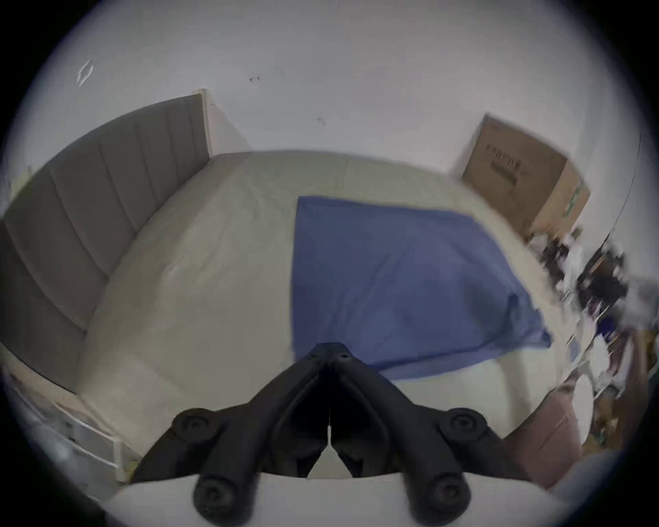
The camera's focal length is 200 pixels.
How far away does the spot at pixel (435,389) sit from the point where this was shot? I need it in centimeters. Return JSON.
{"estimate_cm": 22.9}
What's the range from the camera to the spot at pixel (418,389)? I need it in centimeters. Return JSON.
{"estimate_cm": 23.1}
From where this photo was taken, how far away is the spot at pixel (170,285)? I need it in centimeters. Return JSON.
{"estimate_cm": 30.1}
